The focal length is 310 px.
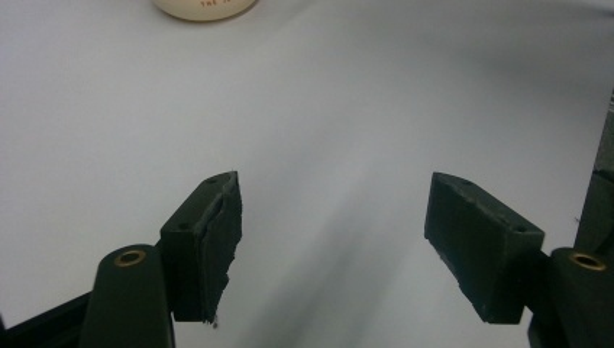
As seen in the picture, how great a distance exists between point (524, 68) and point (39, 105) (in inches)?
14.32

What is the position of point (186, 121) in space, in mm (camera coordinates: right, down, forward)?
(-82, -36, 214)

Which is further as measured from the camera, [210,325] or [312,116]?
[312,116]

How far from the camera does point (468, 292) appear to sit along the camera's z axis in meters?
0.080

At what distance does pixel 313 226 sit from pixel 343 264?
27mm

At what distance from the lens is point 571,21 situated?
278 mm

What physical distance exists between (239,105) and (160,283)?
0.177 m

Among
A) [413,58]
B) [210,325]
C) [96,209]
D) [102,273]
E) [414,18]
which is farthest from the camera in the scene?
[414,18]

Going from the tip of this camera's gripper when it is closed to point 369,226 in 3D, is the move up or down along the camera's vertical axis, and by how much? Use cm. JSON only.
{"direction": "down", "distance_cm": 2.4}

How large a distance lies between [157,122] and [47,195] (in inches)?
3.00

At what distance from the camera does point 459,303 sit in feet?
0.526

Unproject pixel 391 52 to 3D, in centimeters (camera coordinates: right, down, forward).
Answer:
(7.0, -9.7, 25.2)

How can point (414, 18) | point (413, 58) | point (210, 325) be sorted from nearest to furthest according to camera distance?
point (210, 325)
point (413, 58)
point (414, 18)

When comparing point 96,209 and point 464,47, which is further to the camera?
point 464,47

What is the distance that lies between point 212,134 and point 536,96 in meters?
0.238

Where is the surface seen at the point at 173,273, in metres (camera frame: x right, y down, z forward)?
(-0.030, 0.023, 0.071)

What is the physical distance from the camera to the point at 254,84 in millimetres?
232

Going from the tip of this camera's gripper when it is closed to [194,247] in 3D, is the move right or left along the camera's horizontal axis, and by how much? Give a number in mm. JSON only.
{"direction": "left", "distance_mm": 35}

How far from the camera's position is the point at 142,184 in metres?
0.189

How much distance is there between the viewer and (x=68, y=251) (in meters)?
0.169

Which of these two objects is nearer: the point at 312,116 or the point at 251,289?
the point at 251,289

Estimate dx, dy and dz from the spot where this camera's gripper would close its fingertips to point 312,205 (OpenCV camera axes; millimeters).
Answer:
(-7, 12, 73)

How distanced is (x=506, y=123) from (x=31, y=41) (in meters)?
0.369

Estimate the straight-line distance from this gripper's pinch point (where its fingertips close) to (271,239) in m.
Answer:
0.075

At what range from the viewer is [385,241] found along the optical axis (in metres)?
0.176

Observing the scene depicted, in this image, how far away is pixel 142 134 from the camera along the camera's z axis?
8.18 inches

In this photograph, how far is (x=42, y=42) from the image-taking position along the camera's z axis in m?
0.249
